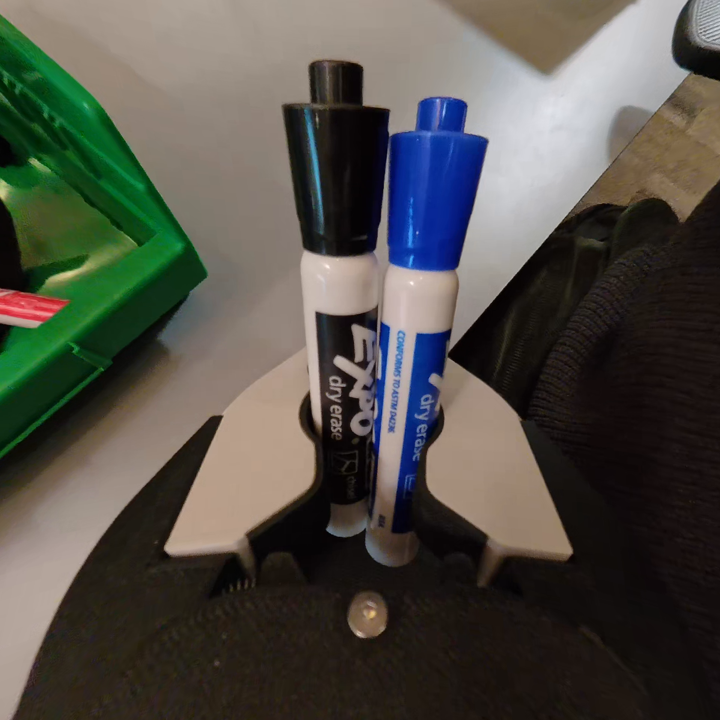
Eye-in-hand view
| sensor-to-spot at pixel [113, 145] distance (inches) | 5 |
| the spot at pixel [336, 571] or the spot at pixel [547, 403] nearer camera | spot at pixel [336, 571] |
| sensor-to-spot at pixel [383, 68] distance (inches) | 11 |
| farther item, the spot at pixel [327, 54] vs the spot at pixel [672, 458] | spot at pixel [327, 54] |
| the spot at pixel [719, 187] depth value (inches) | 8 |
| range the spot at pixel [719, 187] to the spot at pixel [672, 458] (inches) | 6 |
